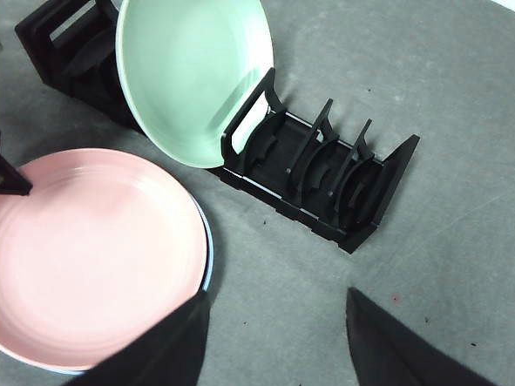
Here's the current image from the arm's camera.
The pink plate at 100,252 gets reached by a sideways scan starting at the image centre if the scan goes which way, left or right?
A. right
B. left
B

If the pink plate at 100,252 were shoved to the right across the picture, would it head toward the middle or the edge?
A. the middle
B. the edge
A

